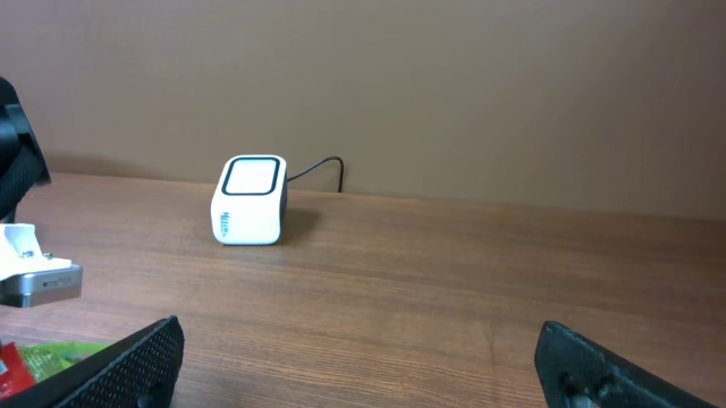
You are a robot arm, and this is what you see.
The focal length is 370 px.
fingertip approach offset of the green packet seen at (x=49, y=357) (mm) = 123
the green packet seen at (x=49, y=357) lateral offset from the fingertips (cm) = left 23
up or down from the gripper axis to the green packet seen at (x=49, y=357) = down
